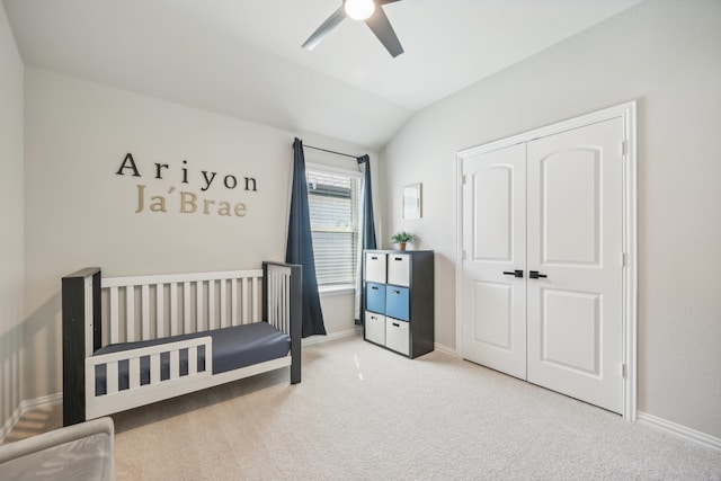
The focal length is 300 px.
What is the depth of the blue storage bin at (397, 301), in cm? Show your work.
Edges: (397, 286), (397, 319)
Real size ≈ 34.8 cm
Size in the image = 319 − 286 = 33 px
Depth = focal length × real size ÷ size in the image = 300 × 34.8 ÷ 33 = 316.4 cm
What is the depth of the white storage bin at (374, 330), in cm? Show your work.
Edges: (375, 313), (374, 343)
Real size ≈ 34.8 cm
Size in the image = √((375 − 374)² + (343 − 313)²) = 30 px
Depth = focal length × real size ÷ size in the image = 300 × 34.8 ÷ 30 = 348.0 cm
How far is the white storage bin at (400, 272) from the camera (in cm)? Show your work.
Edges: (398, 253), (398, 285)
Real size ≈ 34.6 cm
Size in the image = 285 − 253 = 32 px
Depth = focal length × real size ÷ size in the image = 300 × 34.6 ÷ 32 = 324.4 cm
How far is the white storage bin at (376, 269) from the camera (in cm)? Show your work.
Edges: (375, 250), (375, 283)
Real size ≈ 36.8 cm
Size in the image = 283 − 250 = 33 px
Depth = focal length × real size ÷ size in the image = 300 × 36.8 ÷ 33 = 334.5 cm
